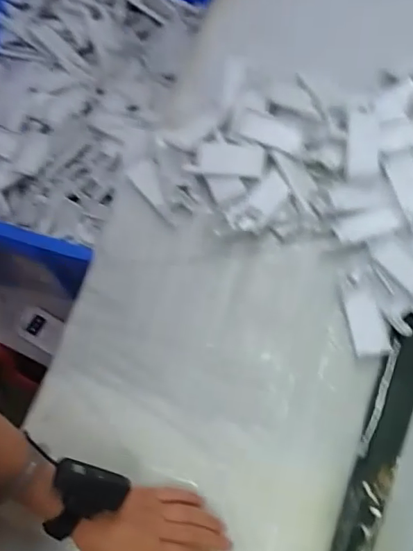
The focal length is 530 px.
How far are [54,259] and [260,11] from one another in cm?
54.4

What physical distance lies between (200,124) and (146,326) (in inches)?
10.18

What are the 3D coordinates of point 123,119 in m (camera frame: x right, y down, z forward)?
(-0.125, -0.226, 0.849)

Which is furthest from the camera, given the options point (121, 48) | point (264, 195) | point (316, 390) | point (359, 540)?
point (121, 48)

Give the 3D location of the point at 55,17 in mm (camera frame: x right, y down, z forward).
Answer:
(-249, -413, 958)

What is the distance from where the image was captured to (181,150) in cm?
68.6

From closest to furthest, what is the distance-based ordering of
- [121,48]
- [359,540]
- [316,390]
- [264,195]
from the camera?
[359,540] → [316,390] → [264,195] → [121,48]

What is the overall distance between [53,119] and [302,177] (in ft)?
1.322

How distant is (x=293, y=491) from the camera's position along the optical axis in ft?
1.859

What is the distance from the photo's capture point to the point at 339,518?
0.549 metres

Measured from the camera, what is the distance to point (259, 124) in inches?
27.40

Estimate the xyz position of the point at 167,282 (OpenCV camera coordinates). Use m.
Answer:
(-0.048, 0.011, 0.665)

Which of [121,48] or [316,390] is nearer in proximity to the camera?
[316,390]

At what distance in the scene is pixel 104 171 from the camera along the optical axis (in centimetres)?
81.4

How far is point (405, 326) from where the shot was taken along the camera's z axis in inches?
24.44

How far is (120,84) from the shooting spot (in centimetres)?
91.3

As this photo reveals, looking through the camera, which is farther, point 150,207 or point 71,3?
point 71,3

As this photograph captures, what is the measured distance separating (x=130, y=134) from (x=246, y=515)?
0.571 m

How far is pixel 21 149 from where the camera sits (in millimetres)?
840

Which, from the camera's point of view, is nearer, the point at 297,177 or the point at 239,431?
the point at 239,431

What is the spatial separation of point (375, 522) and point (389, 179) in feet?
1.323

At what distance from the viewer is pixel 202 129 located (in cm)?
69.8

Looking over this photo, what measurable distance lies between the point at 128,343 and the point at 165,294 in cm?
7.6
